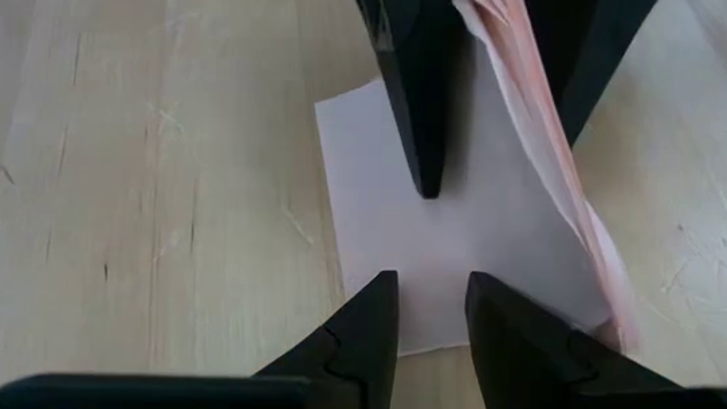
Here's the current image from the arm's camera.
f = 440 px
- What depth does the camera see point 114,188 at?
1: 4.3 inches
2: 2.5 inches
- 1
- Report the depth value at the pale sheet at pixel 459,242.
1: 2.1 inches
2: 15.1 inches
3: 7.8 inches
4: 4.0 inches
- 4
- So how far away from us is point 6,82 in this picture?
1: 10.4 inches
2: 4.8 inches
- 2
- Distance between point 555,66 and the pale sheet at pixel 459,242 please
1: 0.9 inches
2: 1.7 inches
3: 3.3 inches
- 2
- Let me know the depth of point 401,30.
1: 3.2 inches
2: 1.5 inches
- 1
